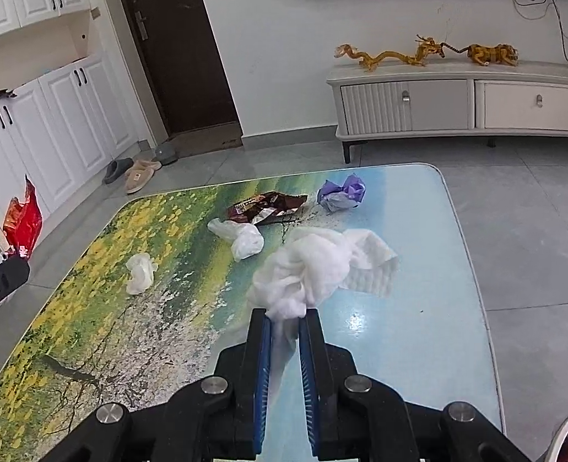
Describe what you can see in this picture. Your gripper is holding a crumpled white tissue over a table with a printed tree and yellow-flower design, where other crumpled tissues and wrappers lie, with a low cabinet topped by golden dragon-like figures, a dark door, white cupboards and some shoes behind.
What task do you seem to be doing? Clearing litter off a table
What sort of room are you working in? A room in a home
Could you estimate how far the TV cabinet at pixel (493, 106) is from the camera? 47.6 inches
